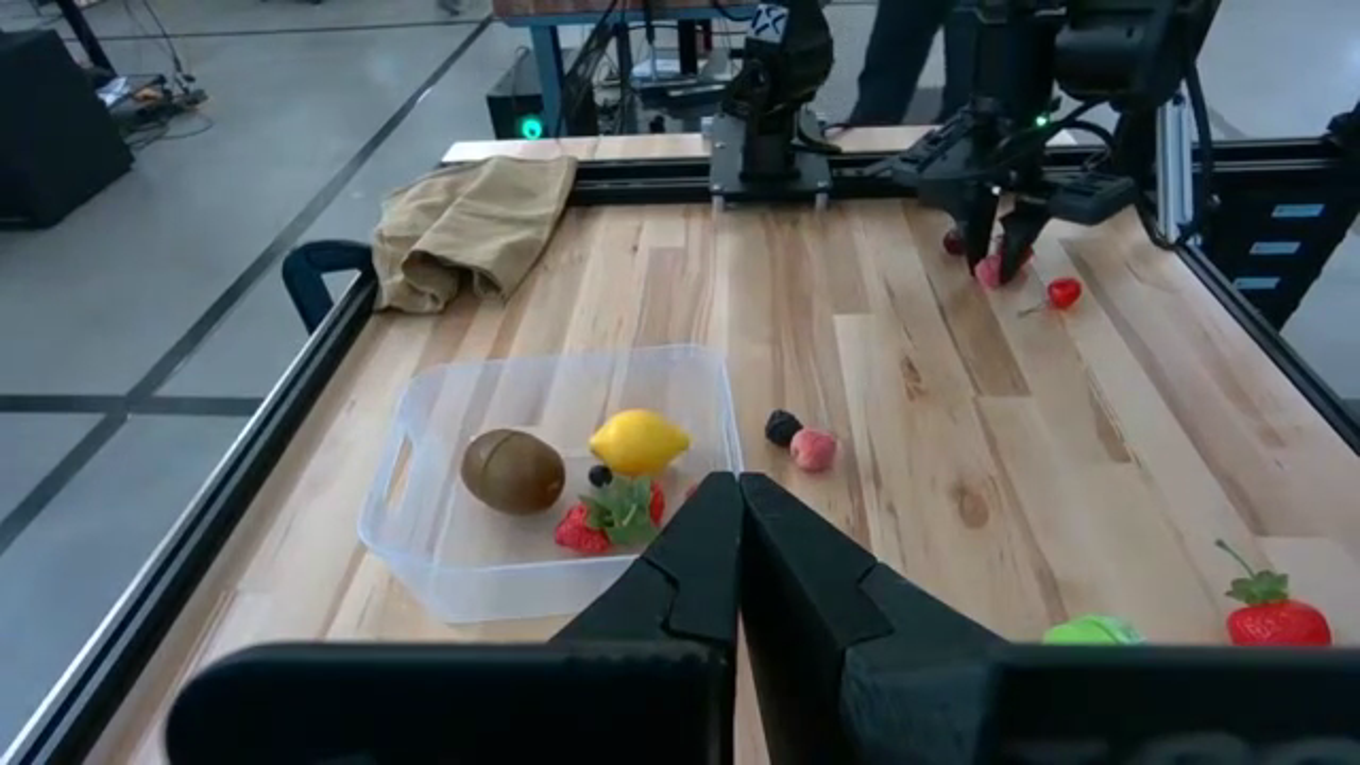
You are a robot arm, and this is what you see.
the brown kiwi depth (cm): 41.7
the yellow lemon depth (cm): 42.8
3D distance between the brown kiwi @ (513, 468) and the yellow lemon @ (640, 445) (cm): 7.9
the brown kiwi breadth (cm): 6.5
